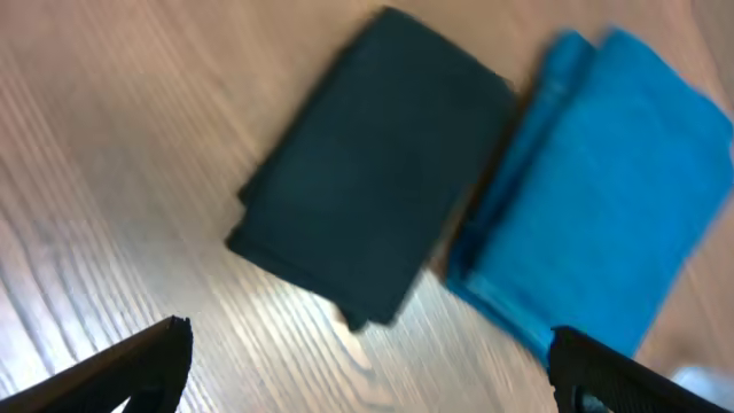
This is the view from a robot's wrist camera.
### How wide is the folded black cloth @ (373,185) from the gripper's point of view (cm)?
About 14.3 cm, judging by the image.

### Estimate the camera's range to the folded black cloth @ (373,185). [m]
I'd say 0.285 m.

